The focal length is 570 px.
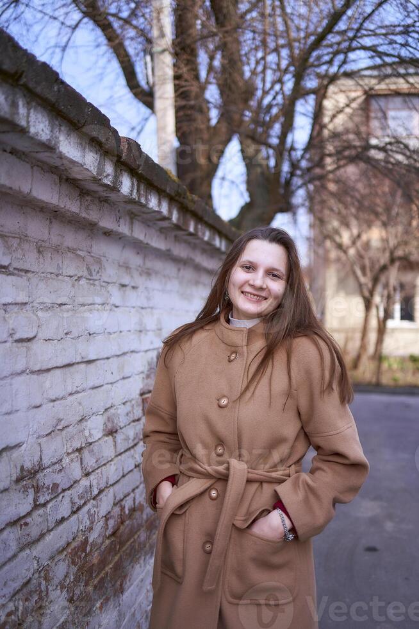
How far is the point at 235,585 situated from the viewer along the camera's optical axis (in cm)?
181

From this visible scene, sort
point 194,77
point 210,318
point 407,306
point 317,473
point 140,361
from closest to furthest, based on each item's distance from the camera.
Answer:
1. point 317,473
2. point 210,318
3. point 140,361
4. point 194,77
5. point 407,306

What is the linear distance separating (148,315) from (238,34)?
131 inches

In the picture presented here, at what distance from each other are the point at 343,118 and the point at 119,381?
6311mm

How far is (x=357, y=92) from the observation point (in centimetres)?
669

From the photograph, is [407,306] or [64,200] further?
[407,306]

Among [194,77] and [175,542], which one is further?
[194,77]

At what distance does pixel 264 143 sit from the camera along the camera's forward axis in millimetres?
5898

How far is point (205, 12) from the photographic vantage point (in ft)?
16.1

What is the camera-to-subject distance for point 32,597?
1736 mm

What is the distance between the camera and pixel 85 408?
2.23m

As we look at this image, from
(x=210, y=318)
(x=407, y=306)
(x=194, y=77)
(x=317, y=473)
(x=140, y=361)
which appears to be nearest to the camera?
(x=317, y=473)

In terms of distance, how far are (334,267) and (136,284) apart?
13580 mm

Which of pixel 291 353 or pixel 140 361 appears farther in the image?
pixel 140 361

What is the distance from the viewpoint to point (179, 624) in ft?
6.02

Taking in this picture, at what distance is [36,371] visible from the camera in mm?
1848

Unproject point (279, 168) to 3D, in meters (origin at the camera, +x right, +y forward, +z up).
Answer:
(0.79, 6.44, 1.64)

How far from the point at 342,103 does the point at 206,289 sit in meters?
3.68

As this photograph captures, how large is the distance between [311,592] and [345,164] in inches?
219

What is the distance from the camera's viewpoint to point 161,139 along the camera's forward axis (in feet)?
15.7

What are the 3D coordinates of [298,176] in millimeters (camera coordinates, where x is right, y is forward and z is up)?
(1057, 6746, 1632)

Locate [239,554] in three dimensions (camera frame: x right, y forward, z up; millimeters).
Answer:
(97, 1817, -764)

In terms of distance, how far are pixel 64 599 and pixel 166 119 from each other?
151 inches
